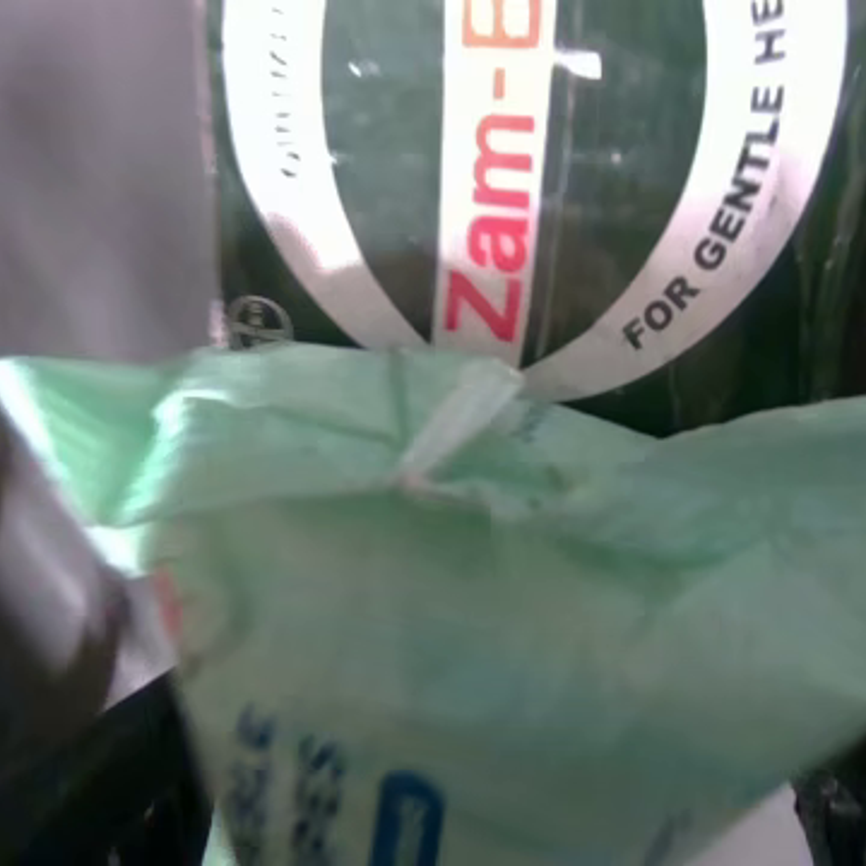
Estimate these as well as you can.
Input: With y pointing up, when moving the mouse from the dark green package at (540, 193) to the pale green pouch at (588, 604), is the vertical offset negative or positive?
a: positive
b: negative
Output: b
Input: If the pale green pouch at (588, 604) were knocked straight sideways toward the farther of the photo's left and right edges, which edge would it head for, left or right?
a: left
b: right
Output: a
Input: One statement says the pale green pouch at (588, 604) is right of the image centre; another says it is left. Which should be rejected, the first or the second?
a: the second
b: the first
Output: a
